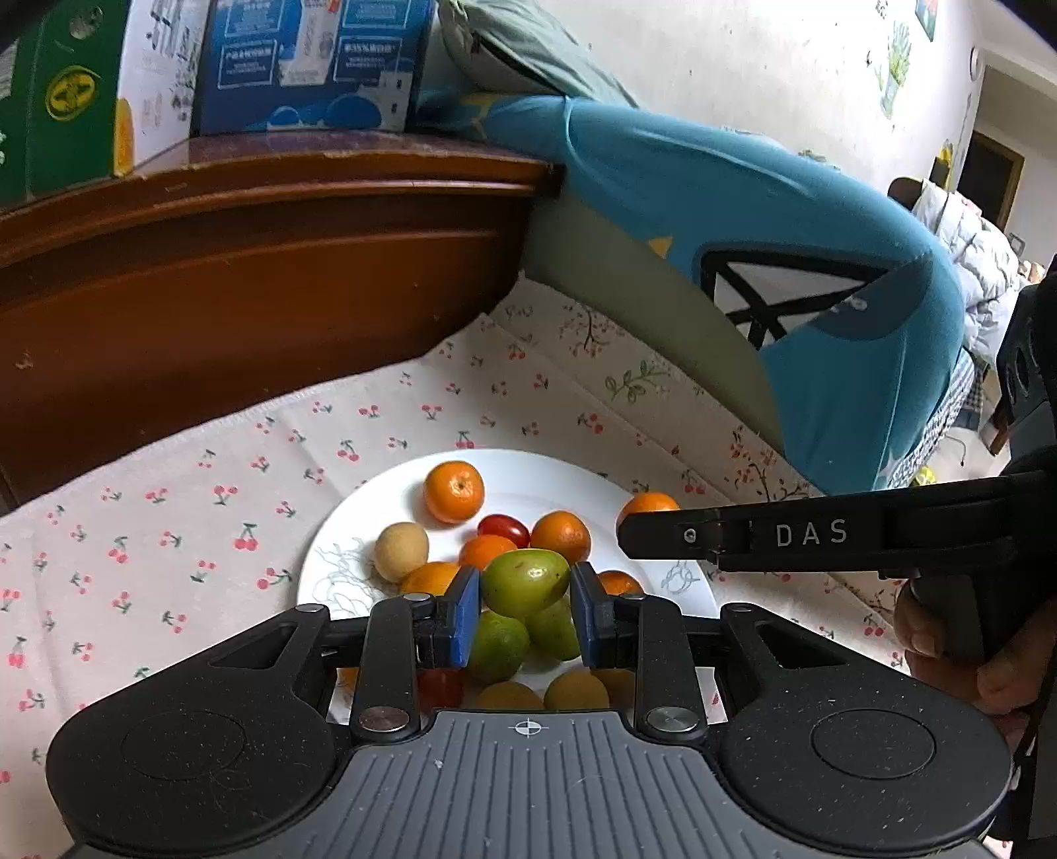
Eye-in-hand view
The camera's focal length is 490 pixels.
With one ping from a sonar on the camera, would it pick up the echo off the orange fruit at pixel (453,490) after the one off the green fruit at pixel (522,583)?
yes

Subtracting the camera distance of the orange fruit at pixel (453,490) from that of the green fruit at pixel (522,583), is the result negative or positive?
negative

